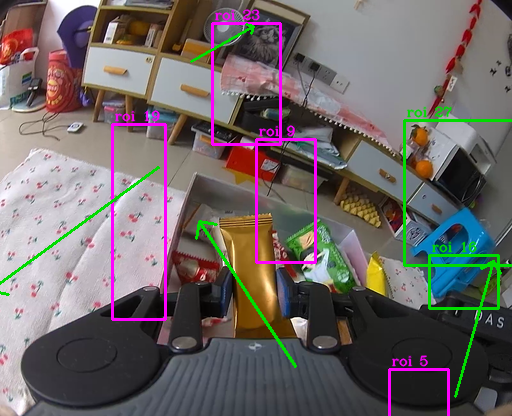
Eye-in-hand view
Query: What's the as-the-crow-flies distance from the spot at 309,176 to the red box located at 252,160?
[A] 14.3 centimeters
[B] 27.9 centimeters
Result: [B]
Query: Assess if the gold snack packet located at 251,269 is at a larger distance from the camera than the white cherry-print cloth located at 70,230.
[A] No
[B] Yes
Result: [A]
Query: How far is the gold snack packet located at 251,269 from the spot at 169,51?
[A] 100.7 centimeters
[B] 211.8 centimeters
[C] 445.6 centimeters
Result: [A]
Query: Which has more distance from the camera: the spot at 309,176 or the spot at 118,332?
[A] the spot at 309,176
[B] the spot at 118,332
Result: [A]
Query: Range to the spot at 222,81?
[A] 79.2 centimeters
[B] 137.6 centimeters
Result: [A]
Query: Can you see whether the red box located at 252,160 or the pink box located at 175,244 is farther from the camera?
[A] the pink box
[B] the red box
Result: [B]
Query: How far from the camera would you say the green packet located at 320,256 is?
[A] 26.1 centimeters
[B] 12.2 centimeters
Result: [A]
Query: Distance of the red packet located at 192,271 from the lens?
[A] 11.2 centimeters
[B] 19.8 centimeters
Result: [B]
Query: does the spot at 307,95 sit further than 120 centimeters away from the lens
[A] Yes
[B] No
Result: [B]
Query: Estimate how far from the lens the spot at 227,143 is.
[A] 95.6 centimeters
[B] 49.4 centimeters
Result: [A]
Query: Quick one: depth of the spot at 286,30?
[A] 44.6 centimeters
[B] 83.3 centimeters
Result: [B]
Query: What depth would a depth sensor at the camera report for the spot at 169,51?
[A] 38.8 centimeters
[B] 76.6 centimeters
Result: [B]
